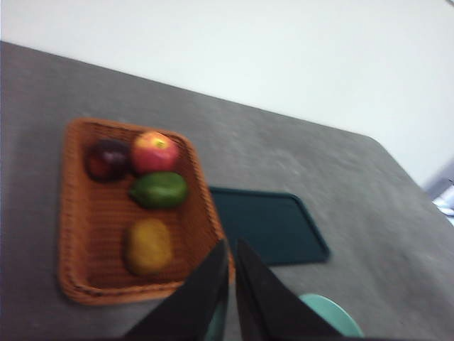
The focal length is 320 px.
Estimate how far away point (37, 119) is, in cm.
53.2
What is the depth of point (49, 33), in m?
0.661
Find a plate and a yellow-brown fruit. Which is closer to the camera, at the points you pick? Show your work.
Plate: at (268, 226), depth ≈ 59.3 cm
Yellow-brown fruit: at (149, 246), depth ≈ 38.4 cm
Compare the depths: 38.4 < 59.3
Closer: yellow-brown fruit
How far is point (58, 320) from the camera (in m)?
0.337
